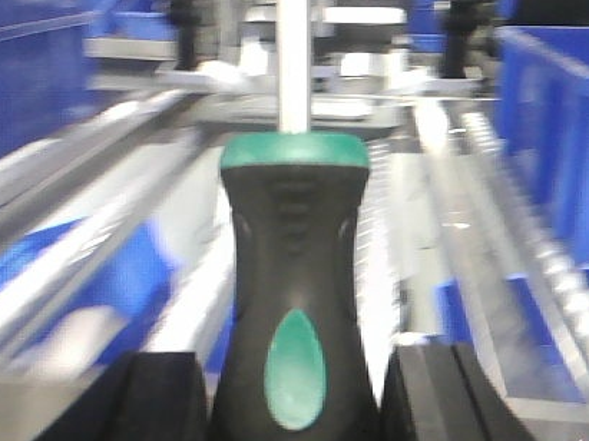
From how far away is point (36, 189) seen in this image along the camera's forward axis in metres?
0.760

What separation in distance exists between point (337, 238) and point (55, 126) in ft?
3.305

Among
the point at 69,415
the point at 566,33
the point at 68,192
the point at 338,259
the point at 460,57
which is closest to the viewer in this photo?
the point at 69,415

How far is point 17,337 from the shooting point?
0.523 meters

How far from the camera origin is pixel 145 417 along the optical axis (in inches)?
3.60

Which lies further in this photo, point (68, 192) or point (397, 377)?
point (68, 192)

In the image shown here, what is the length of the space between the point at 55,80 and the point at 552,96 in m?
0.697

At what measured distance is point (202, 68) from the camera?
1546mm

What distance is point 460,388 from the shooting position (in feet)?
0.317

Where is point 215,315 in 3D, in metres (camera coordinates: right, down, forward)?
(-0.062, 0.075, 0.555)

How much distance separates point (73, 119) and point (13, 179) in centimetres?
35.1

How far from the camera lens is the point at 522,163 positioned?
84.4 cm

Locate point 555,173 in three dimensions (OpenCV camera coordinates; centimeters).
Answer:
(26.1, -4.7, 70.9)

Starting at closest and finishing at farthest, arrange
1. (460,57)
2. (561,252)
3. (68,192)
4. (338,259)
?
1. (338,259)
2. (561,252)
3. (68,192)
4. (460,57)

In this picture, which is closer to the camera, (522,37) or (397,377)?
(397,377)

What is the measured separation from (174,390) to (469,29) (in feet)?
4.698

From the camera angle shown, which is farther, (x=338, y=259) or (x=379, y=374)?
(x=379, y=374)

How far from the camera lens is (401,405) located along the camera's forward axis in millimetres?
96

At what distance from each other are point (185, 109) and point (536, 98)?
2.016 feet

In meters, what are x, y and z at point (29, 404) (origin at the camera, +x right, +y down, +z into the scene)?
(-0.152, 0.106, 0.408)

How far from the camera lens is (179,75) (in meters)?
1.488

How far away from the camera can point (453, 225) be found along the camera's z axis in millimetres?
682
